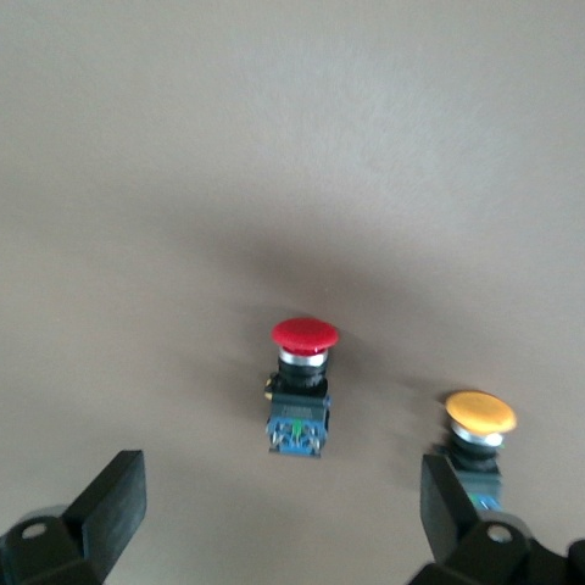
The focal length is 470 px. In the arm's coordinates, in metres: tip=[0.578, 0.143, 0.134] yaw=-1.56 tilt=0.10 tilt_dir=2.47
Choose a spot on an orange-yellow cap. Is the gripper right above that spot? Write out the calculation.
Orange-yellow cap: at (478, 418)
Spot straight below the gripper: (309, 362)
Gap right in the image ≈ 0.097 m
Gap up in the image ≈ -0.035 m
Image right, in the arm's axes = (cos(yaw), sin(yaw)) = (cos(-1.56), sin(-1.56)) = (0.011, -1.000)
Image up, in the arm's axes = (-sin(yaw), cos(yaw)) = (1.000, 0.011)
Move = gap right · image right + gap up · image up = 0.097 · (0.011, -1.000) + (-0.035) · (1.000, 0.011) = (-0.034, -0.097) m
New position = tip + move = (0.578, 0.143) + (-0.034, -0.097) = (0.544, 0.046) m
Length of the move = √((-0.034)² + (-0.097)²) = 0.103 m
Lined up (within 0.02 m)? 0.103 ≥ 0.02, so no
